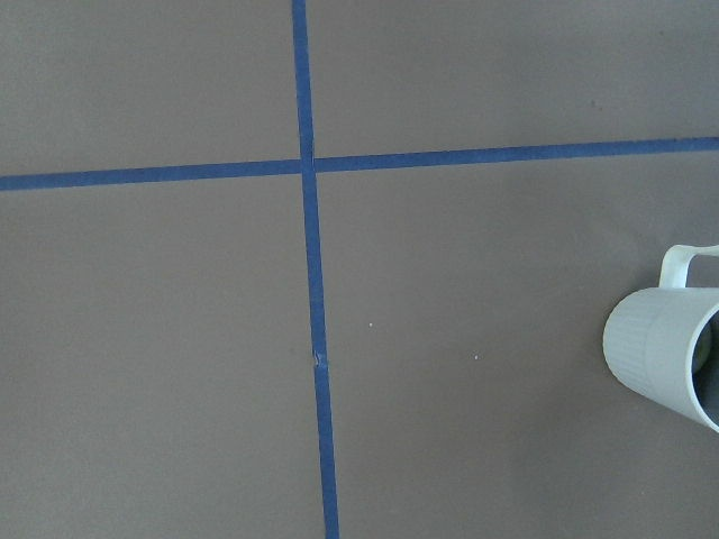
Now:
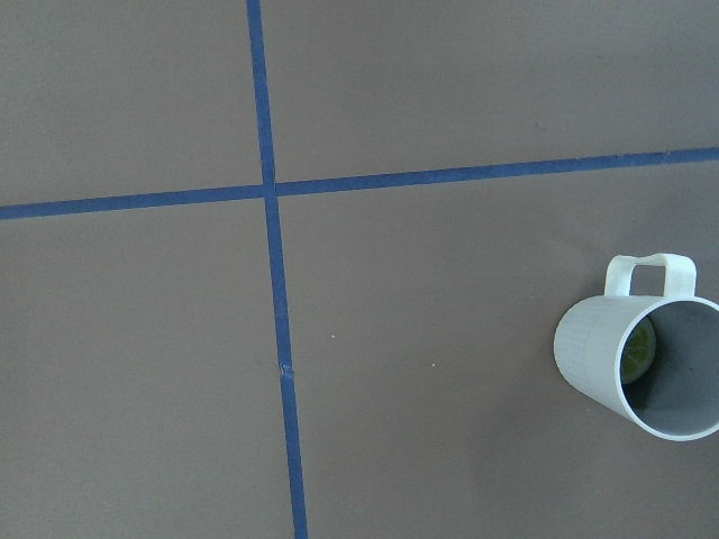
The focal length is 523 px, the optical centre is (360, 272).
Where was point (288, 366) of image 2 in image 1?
[322, 355]
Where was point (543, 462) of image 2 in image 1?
[587, 460]
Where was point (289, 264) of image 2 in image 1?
[326, 246]
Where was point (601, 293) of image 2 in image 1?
[655, 285]
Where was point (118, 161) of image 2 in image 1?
[145, 130]
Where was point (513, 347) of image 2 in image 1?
[561, 340]
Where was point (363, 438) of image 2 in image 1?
[400, 432]
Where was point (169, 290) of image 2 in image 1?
[197, 270]
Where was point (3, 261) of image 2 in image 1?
[20, 234]
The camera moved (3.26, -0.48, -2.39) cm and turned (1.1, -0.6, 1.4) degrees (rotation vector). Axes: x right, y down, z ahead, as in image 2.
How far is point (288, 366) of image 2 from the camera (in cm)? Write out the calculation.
Match in image 1: (322, 355)
Lens distortion: small
Corrected for the turn = (322, 355) rotated by (-1.1, 0.6, -1.4) degrees = (330, 366)
Parallax in x = 330 − 288 = 42 px
Pixels from centre = 330 − 360 = -30 px
Depth = (focal length × move right − pixels from centre × move ahead) / parallax = (523 × 3.26 − (-30) × (-2.39)) / 42 = (1704.98 − 71.7) / 42 = 1633.28 / 42 = 38.9 cm
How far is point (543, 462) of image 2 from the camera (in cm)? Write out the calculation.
Match in image 1: (587, 460)
Lens distortion: small
Corrected for the turn = (587, 460) rotated by (-1.1, 0.6, -1.4) degrees = (600, 467)
Parallax in x = 600 − 543 = 57 px
Pixels from centre = 600 − 360 = 240 px
Depth = (focal length × move right − pixels from centre × move ahead) / parallax = (523 × 3.26 − 240 × (-2.39)) / 57 = (1704.98 − (-573.6)) / 57 = 2278.58 / 57 = 40.0 cm
